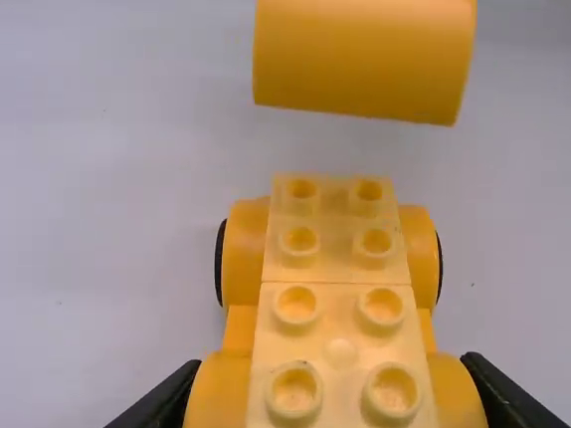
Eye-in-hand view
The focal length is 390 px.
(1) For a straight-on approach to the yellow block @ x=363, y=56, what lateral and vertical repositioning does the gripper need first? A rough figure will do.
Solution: Right: 6 millimeters; up: 72 millimeters
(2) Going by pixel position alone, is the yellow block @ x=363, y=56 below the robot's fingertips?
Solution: No
